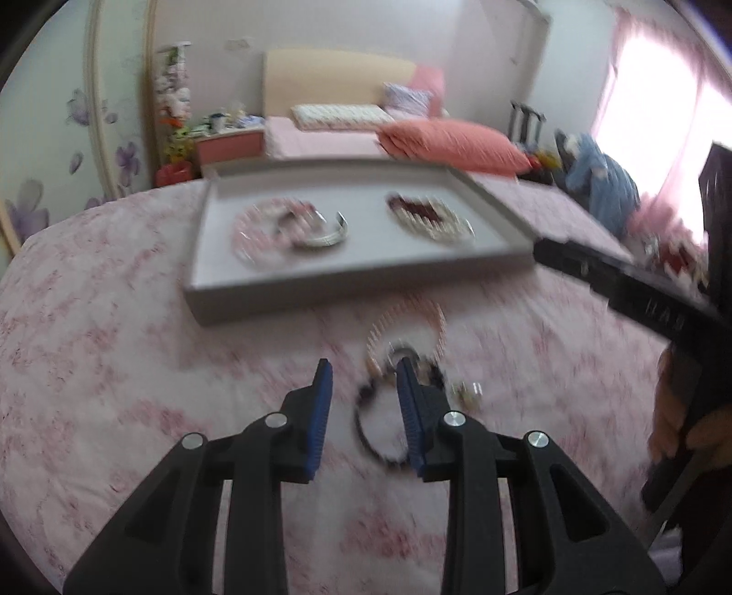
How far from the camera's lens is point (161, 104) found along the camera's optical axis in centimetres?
117.6

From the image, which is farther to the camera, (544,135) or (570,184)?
(544,135)

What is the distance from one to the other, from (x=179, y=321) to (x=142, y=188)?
6.408 ft

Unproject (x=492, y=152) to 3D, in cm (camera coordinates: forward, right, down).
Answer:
(116.4, 63.7, -73.1)

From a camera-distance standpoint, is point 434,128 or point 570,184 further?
point 570,184

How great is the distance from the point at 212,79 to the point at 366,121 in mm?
1217

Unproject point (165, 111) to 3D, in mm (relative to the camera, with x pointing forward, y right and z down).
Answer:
(1226, -1368, -1281)

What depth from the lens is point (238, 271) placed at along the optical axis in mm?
208

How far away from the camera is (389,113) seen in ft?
5.88

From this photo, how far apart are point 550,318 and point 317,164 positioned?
12.34 inches

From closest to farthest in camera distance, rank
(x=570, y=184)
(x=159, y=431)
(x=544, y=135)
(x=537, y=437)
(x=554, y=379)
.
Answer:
(x=537, y=437) < (x=159, y=431) < (x=554, y=379) < (x=570, y=184) < (x=544, y=135)

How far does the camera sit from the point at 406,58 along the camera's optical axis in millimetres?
1681

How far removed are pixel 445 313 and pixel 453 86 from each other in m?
2.78

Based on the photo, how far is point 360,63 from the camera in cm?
160.1

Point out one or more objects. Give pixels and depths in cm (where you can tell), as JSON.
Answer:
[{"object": "pale pink beaded strand", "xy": [407, 321]}, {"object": "small trinket", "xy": [469, 392], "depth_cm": 15.7}, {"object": "dark beaded bracelet", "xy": [373, 430]}]

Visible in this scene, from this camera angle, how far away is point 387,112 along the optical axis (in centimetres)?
180.9

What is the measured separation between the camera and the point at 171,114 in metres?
1.26

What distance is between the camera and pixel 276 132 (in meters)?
1.46
